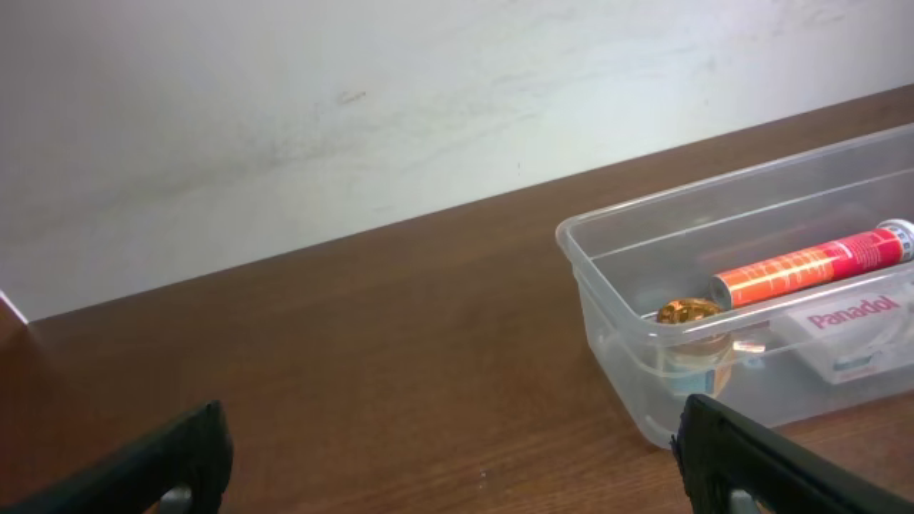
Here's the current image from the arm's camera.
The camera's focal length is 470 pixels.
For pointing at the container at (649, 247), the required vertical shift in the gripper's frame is down.
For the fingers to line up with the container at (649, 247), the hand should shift 0.136 meters to the right.
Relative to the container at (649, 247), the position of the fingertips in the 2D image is lower.
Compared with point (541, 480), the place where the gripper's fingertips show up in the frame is higher.
